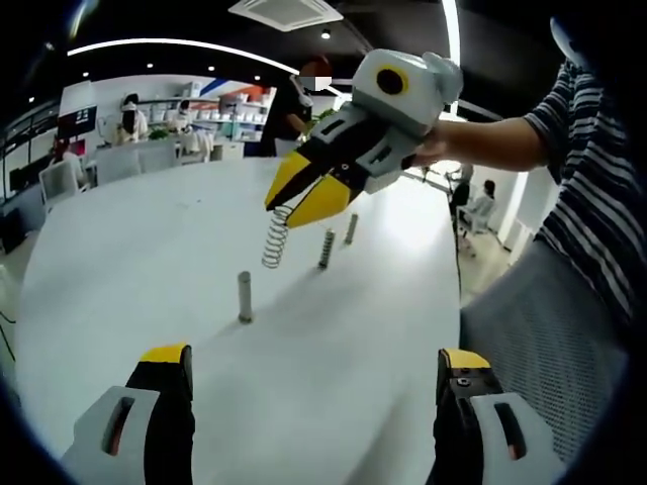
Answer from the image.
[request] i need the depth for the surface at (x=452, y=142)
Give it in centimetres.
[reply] 18.8 cm
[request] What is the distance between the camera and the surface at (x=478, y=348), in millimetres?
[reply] 210 mm
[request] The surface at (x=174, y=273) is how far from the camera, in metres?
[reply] 0.235 m
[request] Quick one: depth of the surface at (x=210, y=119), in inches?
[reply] 144.8 in
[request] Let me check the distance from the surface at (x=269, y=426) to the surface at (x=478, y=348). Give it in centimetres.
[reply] 27.1 cm
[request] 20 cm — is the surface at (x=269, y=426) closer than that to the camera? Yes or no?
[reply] yes
